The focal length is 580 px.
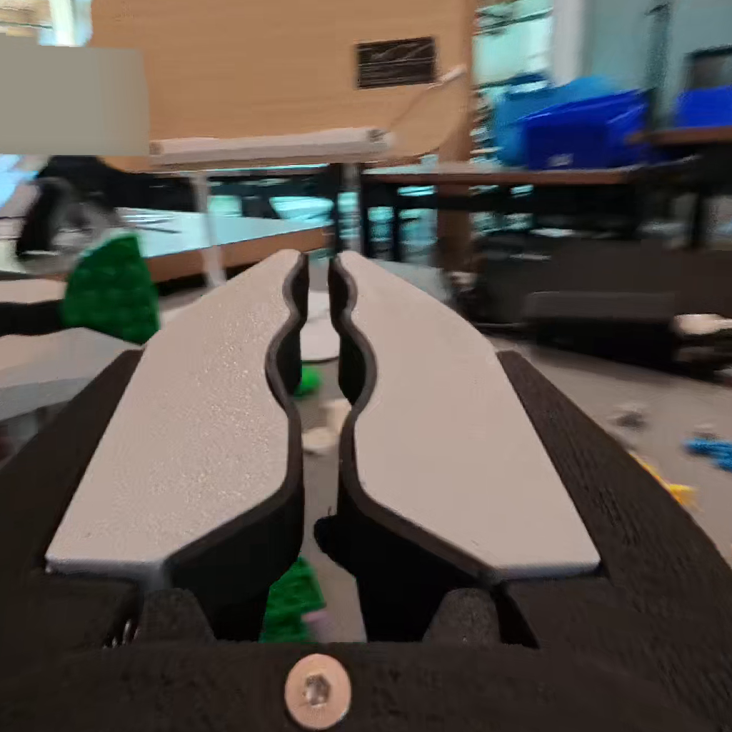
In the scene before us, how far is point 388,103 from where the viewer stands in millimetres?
465

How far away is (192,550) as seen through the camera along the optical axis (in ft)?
0.220

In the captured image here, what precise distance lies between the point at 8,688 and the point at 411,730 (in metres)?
0.037

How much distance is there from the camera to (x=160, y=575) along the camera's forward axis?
6.5cm

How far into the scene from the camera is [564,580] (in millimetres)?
69

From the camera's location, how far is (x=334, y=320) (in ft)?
0.394

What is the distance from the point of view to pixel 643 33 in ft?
10.980

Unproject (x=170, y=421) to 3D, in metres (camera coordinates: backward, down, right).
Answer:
(-0.082, 0.007, -0.028)

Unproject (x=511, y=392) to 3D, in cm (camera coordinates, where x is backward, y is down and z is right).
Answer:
(-9.0, 0.3, 2.1)

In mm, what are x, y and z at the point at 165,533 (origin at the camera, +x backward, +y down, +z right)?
(-69, 19, -24)

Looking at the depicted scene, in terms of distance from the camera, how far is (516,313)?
0.571 m

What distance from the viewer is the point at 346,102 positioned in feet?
1.530

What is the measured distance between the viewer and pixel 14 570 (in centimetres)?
6.4
